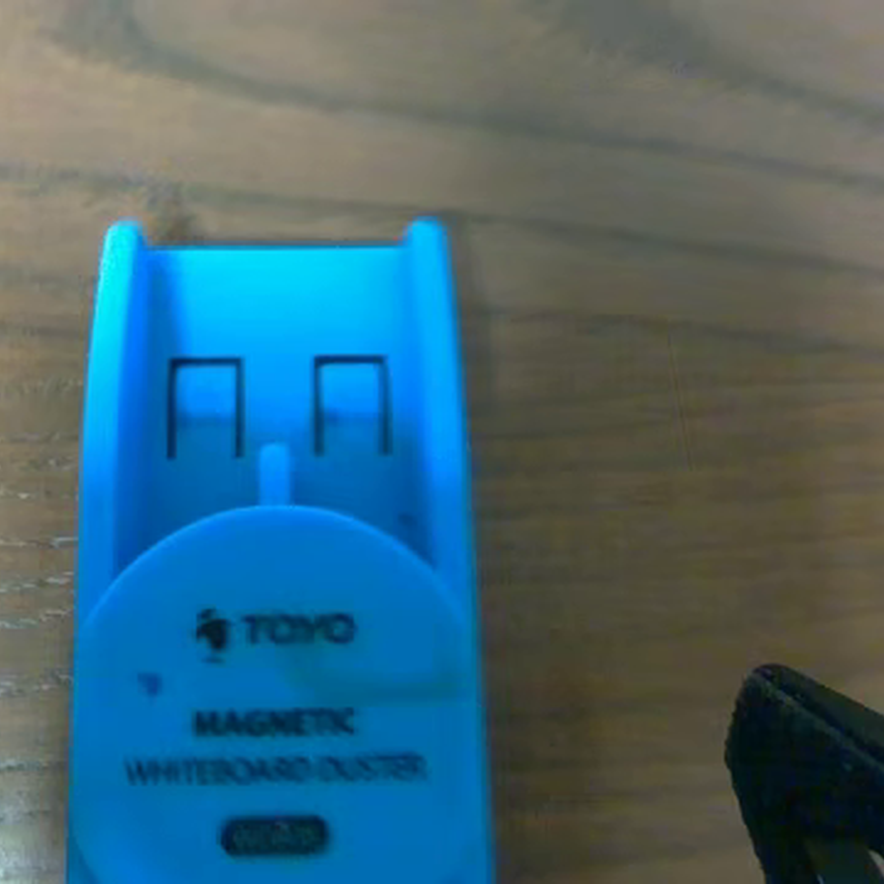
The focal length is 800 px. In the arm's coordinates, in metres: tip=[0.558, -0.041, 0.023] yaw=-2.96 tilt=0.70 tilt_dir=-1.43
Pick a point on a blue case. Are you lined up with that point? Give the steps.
Blue case: pixel (281, 759)
Spot straight below the gripper: (344, 729)
Gap right in the image ≈ -0.008 m
Gap up in the image ≈ -0.004 m
Image right, in the arm's axes = (cos(yaw), sin(yaw)) = (cos(-2.96), sin(-2.96)) = (-0.984, -0.181)
Image up, in the arm's axes = (-sin(yaw), cos(yaw)) = (0.181, -0.984)
Move = gap right × image right + gap up × image up = -0.008 × (-0.984, -0.181) + (-0.004) × (0.181, -0.984) = (0.007, 0.005) m
Target = tip + move = (0.558, -0.041) + (0.007, 0.005) = (0.565, -0.036) m
Length of the move = √(0.007² + 0.005²) = 0.009 m
Lined up (within 0.02 m)? 0.009 < 0.02, so yes
